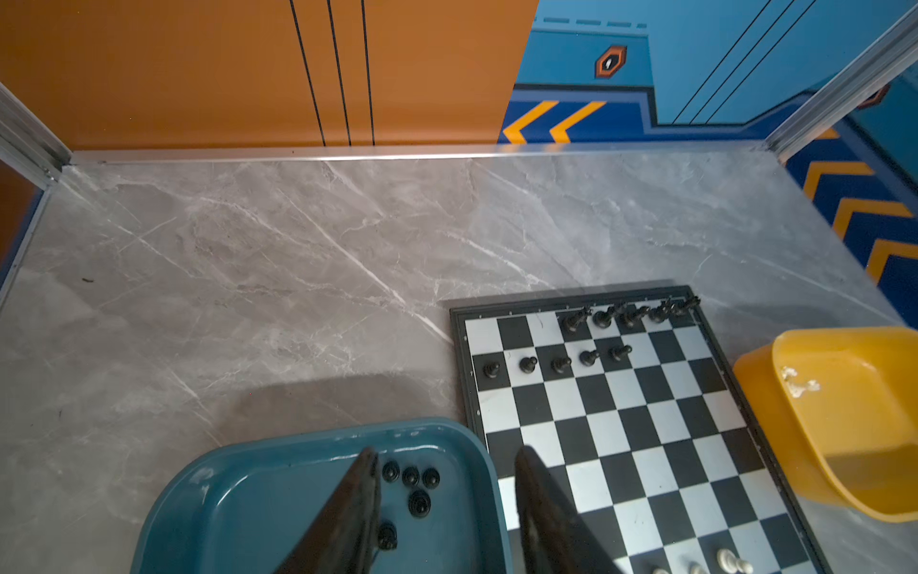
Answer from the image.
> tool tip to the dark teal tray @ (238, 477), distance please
27.7 centimeters.
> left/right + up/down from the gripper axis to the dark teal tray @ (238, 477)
Left: 17.8 centimeters / down: 17.6 centimeters.
